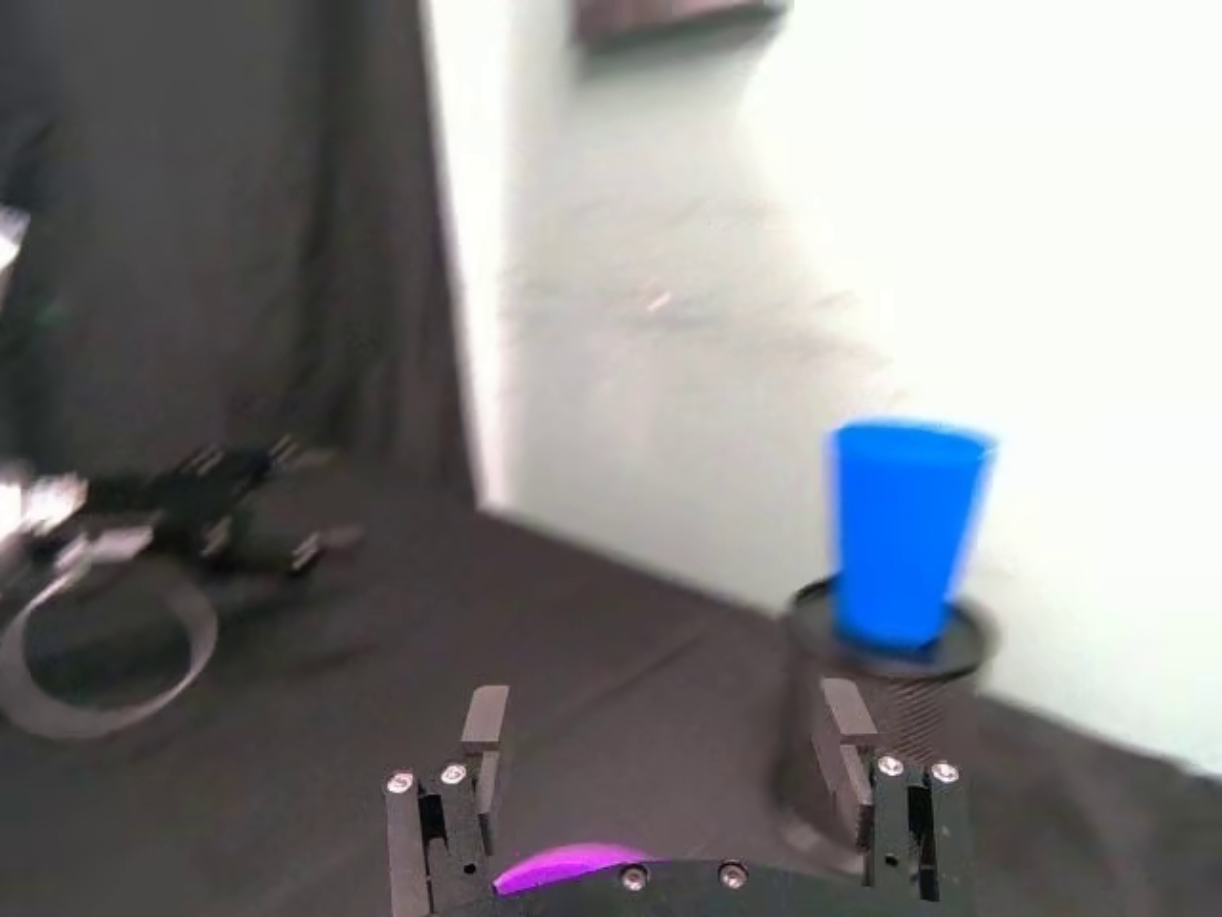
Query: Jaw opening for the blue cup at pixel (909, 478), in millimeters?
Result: That'd be about 48 mm.
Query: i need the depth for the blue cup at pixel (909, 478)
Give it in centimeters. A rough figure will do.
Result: Looks like 28 cm.
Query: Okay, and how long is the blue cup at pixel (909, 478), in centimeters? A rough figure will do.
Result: It comes to about 10 cm.
